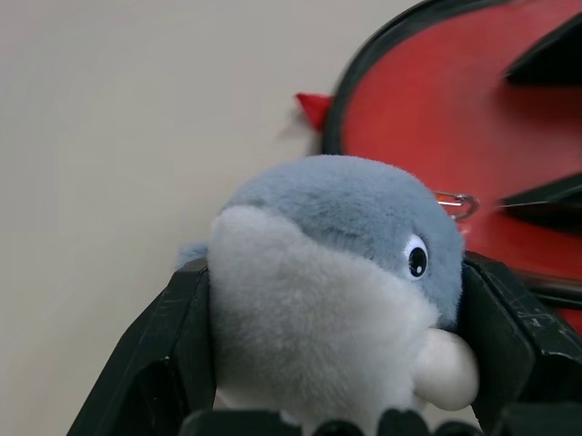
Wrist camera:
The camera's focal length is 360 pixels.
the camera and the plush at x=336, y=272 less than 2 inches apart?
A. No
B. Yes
A. No
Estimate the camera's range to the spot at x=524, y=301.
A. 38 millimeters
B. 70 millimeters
B. 70 millimeters
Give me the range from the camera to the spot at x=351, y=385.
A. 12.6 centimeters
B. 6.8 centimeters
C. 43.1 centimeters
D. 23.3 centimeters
B. 6.8 centimeters
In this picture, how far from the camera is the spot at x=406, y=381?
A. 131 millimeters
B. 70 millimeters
B. 70 millimeters
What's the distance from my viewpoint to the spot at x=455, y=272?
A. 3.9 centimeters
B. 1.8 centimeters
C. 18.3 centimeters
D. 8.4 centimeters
D. 8.4 centimeters
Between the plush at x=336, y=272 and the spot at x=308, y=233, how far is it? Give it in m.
0.010 meters
